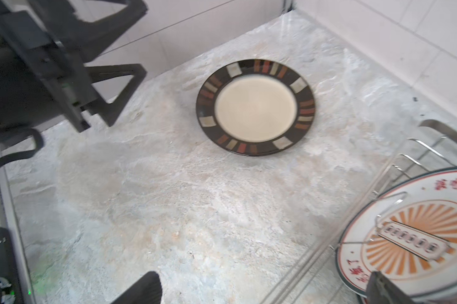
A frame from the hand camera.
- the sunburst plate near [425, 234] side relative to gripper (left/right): right
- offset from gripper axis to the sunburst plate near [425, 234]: 17.1 centimeters to the right, 6.7 centimeters down
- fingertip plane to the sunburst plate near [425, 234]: 9.6 centimeters
